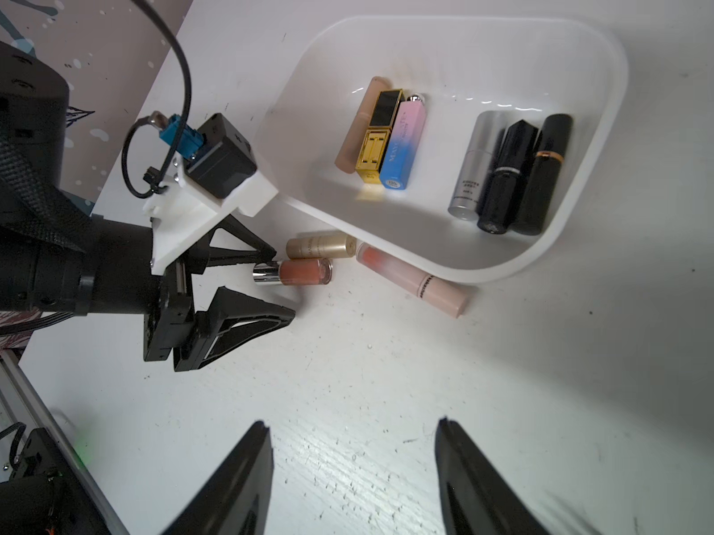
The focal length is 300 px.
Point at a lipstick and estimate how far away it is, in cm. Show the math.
Location: (506, 181)
Edges: (489, 232), (528, 123)
Size in pixels = √((528 − 489)² + (232 − 123)²) = 116 px
Physical size ≈ 7.8 cm
Distance = focal length × physical size / size in pixels = 300 × 7.8 / 116 = 20.2 cm
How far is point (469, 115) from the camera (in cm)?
25.5
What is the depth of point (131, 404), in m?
0.34
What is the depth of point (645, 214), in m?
0.19
